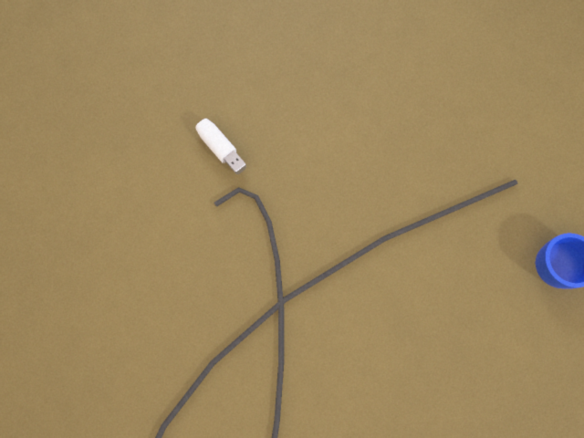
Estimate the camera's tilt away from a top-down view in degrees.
Approximately 15 degrees
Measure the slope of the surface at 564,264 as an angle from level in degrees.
Approximately 0 degrees
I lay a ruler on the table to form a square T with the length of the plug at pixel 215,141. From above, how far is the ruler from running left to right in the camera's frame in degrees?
Approximately 38 degrees
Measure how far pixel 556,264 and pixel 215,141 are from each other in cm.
Approximately 21.6 cm
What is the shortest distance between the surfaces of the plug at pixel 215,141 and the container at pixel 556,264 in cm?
Approximately 18.2 cm
